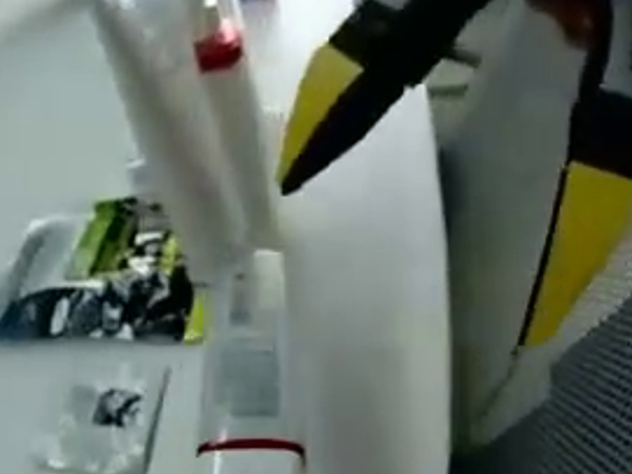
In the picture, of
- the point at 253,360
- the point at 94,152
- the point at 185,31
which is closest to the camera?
the point at 253,360

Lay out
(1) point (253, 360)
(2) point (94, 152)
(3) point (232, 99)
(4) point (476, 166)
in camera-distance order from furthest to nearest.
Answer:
1. (2) point (94, 152)
2. (4) point (476, 166)
3. (3) point (232, 99)
4. (1) point (253, 360)

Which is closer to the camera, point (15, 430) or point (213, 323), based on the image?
point (213, 323)

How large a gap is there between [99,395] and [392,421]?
0.15 m

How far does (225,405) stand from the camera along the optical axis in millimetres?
126

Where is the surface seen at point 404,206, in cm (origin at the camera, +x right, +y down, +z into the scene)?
(5.5, -2.0, 30.6)

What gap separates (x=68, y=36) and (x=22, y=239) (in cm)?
48.5

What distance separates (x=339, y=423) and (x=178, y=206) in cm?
11.7

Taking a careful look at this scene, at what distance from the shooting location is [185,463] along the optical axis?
19.9 centimetres

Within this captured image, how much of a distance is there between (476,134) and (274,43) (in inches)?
10.62

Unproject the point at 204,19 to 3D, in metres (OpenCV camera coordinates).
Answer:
(-0.043, -0.094, 0.193)

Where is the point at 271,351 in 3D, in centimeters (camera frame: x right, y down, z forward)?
(-1.3, 3.3, 14.2)

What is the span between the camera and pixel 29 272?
0.948ft

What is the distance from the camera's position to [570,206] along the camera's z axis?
0.367ft

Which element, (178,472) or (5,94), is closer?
(178,472)

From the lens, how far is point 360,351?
0.776ft

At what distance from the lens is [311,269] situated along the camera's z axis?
0.28 metres

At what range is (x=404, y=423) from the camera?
0.21 meters

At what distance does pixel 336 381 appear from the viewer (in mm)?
226

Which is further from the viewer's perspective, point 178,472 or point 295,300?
point 295,300

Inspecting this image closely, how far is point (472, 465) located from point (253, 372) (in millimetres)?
131

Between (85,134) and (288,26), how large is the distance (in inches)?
10.25

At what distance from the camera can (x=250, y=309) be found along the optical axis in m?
0.15
